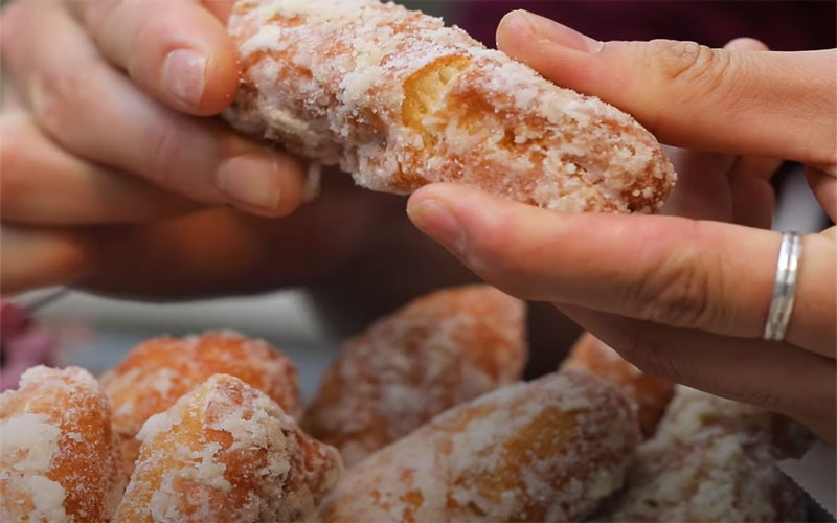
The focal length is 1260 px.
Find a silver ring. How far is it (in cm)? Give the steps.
Position in the image: (784, 286)
Opposite edges: (774, 339), (794, 232)
Span in the image = √((794 - 774)² + (339 - 232)²) = 109 px
Real span ≈ 1.8 cm
Distance = focal length × real span / span in the image = 1260 × 1.8 / 109 = 20.8 cm
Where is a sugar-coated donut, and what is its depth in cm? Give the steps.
Position in the image: (417, 367)
Opposite edges: (309, 432), (522, 304)
Span in the image = √((522 - 309)² + (432 - 304)²) = 249 px
Real span ≈ 6.6 cm
Distance = focal length × real span / span in the image = 1260 × 6.6 / 249 = 33.4 cm
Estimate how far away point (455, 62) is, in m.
0.220
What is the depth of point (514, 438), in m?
0.263
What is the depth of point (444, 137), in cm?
22.0
